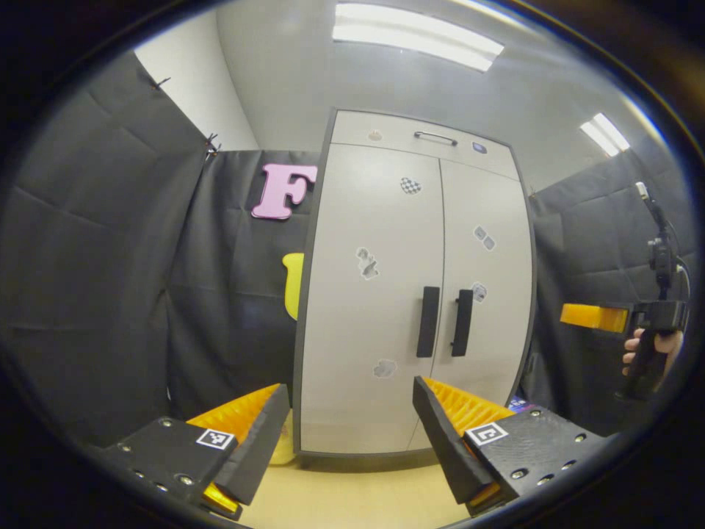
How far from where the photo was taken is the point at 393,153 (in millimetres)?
494

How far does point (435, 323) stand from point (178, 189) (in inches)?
43.12

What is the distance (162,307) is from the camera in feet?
2.27

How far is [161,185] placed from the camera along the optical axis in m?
0.67

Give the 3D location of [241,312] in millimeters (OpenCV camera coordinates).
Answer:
(-441, 218, 847)

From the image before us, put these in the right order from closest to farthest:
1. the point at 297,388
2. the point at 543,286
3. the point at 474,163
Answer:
the point at 297,388 < the point at 474,163 < the point at 543,286

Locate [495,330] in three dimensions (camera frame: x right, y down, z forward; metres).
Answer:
(0.325, 0.167, 0.443)

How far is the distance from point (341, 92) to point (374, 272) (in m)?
2.16

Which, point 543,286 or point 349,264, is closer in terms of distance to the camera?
point 349,264

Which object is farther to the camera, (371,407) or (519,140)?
(519,140)

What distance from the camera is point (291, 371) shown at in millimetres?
845

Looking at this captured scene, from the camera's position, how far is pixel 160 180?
25.74 inches

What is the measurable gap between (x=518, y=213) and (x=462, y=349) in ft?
1.37

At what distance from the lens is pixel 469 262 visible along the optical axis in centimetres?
46.3

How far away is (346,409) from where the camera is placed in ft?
1.32

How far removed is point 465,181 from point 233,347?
3.395 ft

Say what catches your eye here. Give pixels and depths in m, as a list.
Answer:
- tall pale-grey double-door shoe cabinet (414, 294): 0.446 m

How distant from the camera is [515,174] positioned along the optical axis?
1.698ft
